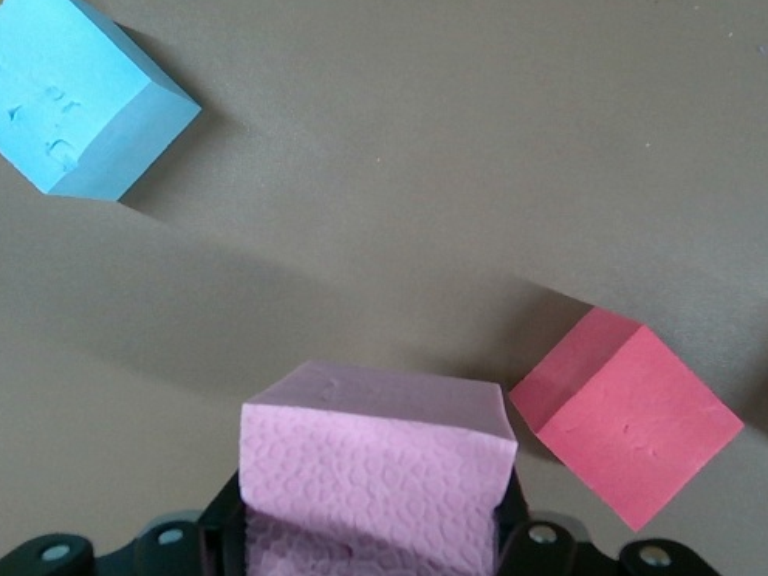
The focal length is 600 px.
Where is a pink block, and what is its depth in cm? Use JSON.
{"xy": [618, 408], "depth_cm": 23.6}
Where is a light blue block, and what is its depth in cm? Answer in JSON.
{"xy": [50, 81], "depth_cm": 22.4}
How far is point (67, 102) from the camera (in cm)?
22.5
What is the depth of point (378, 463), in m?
0.124
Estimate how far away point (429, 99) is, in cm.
28.5
